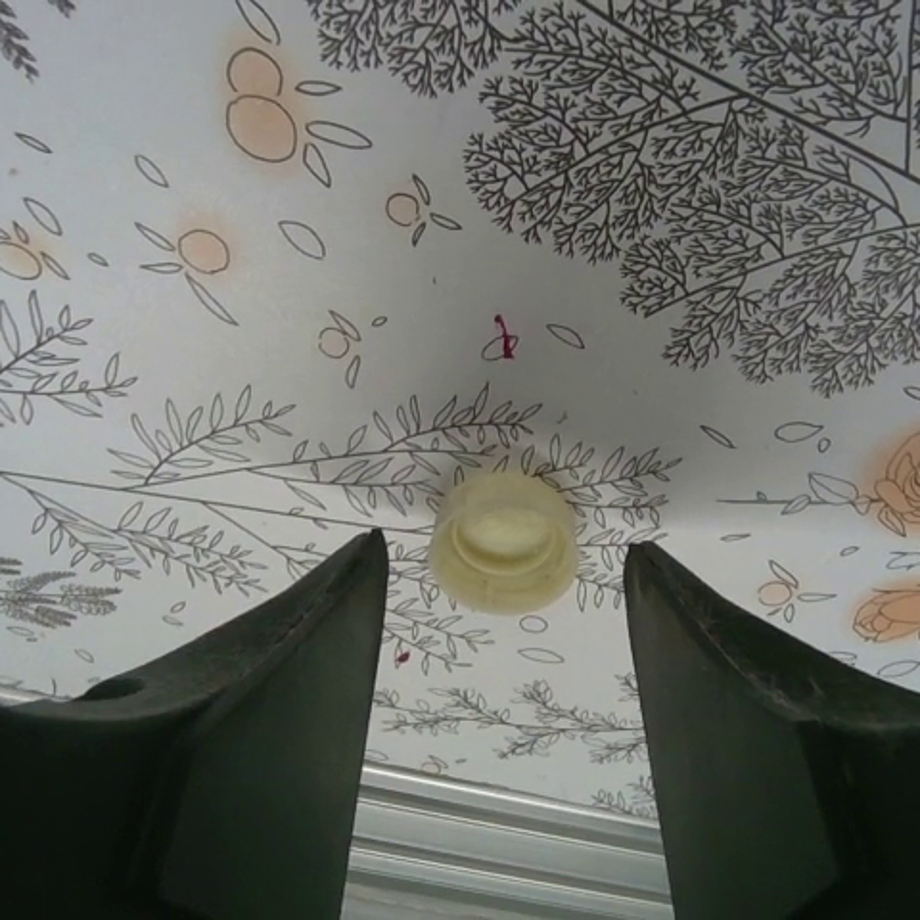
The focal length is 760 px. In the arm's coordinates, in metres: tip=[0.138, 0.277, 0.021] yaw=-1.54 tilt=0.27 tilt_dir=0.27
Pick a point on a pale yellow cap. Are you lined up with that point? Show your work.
Pale yellow cap: pixel (503, 551)
Going straight down, the gripper lands at: (507, 534)
Gap right in the picture ≈ 0.000 m
Gap up in the picture ≈ -0.004 m
Picture right, in the arm's axes = (cos(yaw), sin(yaw)) = (cos(-1.54), sin(-1.54)) = (0.031, -1.000)
Picture up, in the arm's axes = (-sin(yaw), cos(yaw)) = (1.000, 0.031)
Move = gap right × picture right + gap up × picture up = 0.000 × (0.031, -1.000) + (-0.004) × (1.000, 0.031) = (-0.004, 0.000) m
New position = tip + move = (0.138, 0.277) + (-0.004, 0.000) = (0.134, 0.277) m
Length of the move = √((-0.004)² + 0.000²) = 0.004 m
Lined up (within 0.02 m)? 0.004 < 0.02, so yes
